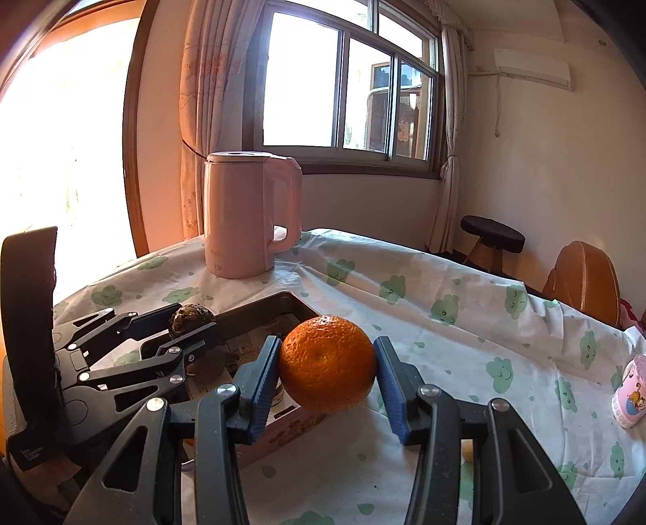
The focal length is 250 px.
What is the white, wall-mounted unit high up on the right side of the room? It looks like an air conditioner.
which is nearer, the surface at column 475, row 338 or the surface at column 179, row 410 the surface at column 179, row 410
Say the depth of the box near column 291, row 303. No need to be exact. 31 cm
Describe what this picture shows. Black gripper jaws hold an orange above a table with a patterned cloth, with a box, a pink kettle and another black gripper nearby, in a room with curtained windows.
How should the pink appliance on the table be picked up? Grip it by its side handle and keep it upright in case there is liquid inside.
